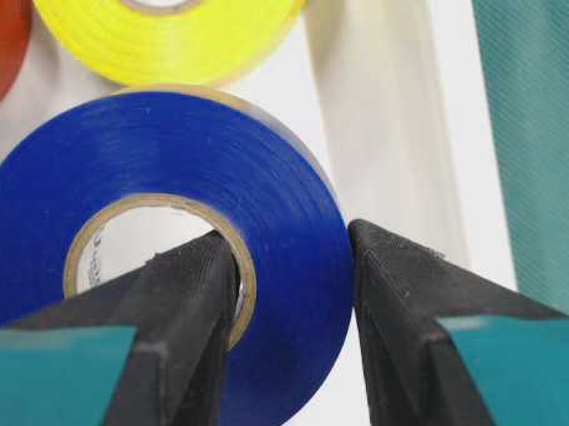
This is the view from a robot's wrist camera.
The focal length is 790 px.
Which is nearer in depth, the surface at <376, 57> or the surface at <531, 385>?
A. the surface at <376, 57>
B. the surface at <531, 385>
B.
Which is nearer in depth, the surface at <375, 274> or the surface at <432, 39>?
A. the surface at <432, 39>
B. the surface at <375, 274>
B.
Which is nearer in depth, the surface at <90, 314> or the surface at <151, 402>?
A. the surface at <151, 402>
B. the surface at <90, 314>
A.
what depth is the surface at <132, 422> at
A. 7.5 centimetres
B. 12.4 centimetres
A.
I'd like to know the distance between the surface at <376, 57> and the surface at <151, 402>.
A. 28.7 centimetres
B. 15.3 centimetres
B.
